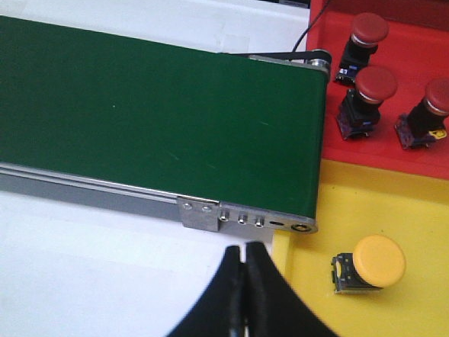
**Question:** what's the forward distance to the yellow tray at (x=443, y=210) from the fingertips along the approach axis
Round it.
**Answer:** about 24 cm

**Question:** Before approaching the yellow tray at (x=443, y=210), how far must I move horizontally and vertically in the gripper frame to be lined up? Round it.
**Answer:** 19 cm to the right, then 10 cm down

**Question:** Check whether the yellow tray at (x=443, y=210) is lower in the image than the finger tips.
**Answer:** no

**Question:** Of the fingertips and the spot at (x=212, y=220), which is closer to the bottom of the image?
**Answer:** the fingertips

